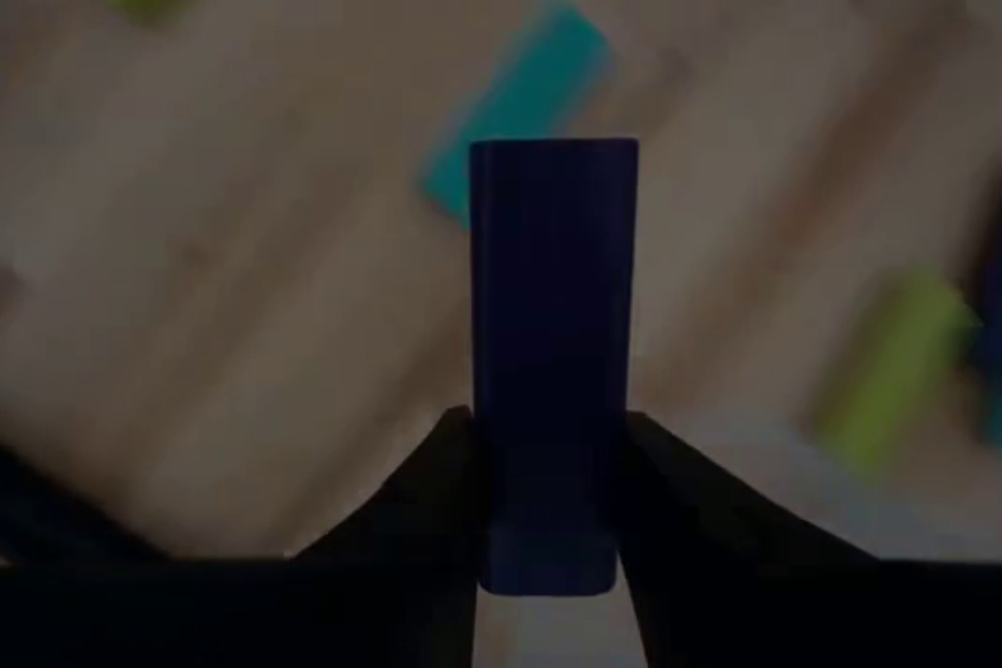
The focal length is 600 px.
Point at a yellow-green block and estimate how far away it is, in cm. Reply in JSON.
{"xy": [913, 340], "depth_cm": 21.3}
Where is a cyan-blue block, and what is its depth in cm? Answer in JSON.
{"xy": [531, 101], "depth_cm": 20.7}
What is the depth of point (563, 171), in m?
0.08
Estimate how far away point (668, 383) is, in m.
0.22
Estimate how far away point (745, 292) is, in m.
0.22
